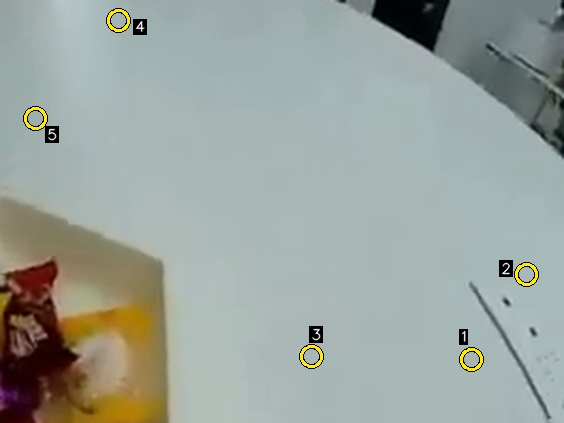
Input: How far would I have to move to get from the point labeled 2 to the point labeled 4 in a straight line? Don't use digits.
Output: sixty-nine centimetres
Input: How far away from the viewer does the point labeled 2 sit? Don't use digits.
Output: forty centimetres
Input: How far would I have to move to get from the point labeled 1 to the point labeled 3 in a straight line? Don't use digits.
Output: thirteen centimetres
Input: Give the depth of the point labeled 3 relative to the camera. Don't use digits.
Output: twenty-five centimetres
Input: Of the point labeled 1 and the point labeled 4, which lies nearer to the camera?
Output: the point labeled 1
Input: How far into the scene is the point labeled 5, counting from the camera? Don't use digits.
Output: thirty-eight centimetres
